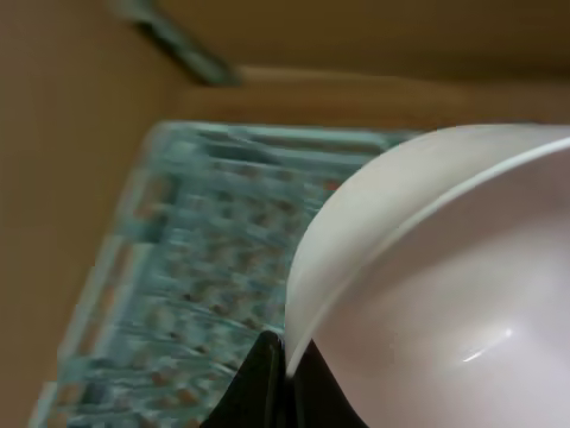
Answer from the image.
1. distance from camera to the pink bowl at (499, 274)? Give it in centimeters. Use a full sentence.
The pink bowl at (499, 274) is at a depth of 12.8 centimeters.
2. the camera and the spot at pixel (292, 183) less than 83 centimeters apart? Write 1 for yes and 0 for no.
1
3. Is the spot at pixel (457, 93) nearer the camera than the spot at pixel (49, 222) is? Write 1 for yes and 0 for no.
1
